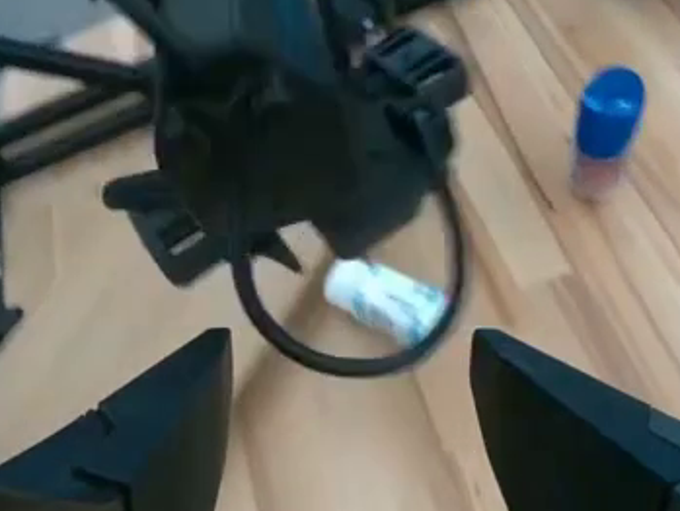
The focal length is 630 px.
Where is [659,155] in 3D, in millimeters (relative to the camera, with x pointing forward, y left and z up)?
(503, -247, 78)

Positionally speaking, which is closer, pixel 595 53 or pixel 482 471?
pixel 482 471

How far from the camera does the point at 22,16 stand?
2.242 meters

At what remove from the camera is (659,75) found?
53.6 cm

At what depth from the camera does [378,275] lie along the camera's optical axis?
47.0cm

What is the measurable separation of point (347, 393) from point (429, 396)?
5.9 cm

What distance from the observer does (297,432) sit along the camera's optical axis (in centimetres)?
46.4

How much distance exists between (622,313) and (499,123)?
0.189 m

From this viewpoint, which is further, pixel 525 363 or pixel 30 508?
pixel 525 363

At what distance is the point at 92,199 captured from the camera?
608mm

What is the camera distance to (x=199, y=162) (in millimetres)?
178

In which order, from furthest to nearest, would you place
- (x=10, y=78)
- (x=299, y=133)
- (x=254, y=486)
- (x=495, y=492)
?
1. (x=10, y=78)
2. (x=254, y=486)
3. (x=495, y=492)
4. (x=299, y=133)

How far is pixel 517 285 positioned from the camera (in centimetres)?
48.0

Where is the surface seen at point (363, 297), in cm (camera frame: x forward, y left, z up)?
(46.6, -1.6, -3.0)

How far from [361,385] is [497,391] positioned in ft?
1.247

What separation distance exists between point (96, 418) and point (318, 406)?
1.342 ft

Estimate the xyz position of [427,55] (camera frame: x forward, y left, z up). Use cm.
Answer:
(32.0, -4.4, 10.1)

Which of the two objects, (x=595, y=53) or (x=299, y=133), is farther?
(x=595, y=53)

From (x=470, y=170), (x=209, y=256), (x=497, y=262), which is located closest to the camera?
(x=209, y=256)

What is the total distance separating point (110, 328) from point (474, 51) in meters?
0.404

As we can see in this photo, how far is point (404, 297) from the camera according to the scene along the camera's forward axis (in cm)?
45.6

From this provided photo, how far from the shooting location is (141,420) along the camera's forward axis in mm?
70

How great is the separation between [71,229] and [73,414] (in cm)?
20.9
